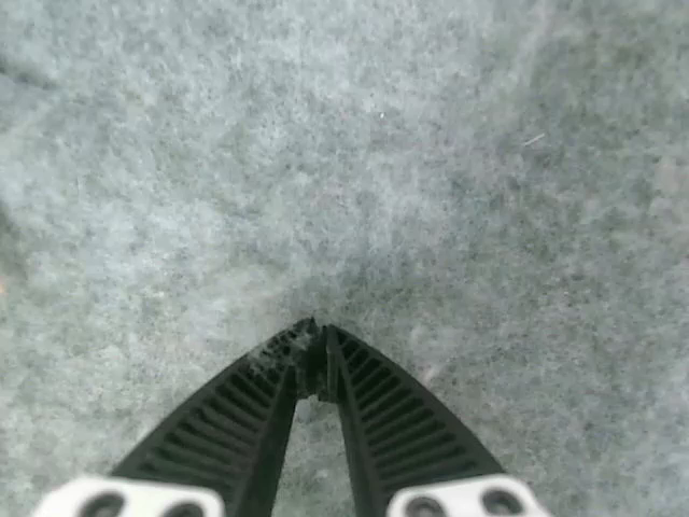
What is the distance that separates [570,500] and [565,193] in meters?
0.078

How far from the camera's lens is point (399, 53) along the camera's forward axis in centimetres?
11.6

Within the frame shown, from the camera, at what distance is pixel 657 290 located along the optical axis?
120mm

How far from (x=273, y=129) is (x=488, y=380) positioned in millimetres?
82

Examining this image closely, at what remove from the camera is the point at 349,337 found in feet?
0.377

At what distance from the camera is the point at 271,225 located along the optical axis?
0.118m

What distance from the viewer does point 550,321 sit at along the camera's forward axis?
0.121 meters

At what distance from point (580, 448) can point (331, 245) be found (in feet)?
0.269

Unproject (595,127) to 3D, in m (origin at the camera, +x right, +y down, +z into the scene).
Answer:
(0.058, -0.031, 0.117)

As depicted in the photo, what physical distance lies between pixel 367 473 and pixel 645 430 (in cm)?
8.3

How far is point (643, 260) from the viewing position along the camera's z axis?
12.0 cm

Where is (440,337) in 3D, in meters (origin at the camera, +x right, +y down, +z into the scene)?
(0.021, 0.020, 0.121)

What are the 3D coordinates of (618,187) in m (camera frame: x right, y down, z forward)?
(0.064, -0.017, 0.118)

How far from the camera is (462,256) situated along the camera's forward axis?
0.392 ft

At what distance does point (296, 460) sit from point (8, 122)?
10.8 centimetres

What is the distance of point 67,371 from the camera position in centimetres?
12.0

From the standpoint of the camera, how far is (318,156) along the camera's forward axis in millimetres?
118

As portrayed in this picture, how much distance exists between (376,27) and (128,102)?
6.1 centimetres
